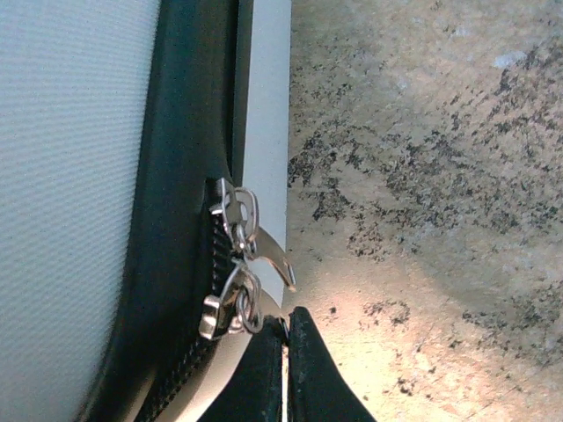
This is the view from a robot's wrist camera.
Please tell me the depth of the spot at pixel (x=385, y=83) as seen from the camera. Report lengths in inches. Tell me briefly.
7.5 in, roughly.
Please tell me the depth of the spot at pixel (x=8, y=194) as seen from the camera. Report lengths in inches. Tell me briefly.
1.8 in, roughly.
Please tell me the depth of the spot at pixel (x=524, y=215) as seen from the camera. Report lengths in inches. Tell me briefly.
6.1 in, roughly.
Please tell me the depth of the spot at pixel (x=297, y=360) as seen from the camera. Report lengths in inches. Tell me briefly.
2.6 in, roughly.
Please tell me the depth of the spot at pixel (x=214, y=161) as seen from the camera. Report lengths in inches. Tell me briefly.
3.2 in, roughly.
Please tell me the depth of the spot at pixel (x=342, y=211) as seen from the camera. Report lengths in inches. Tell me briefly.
7.1 in, roughly.
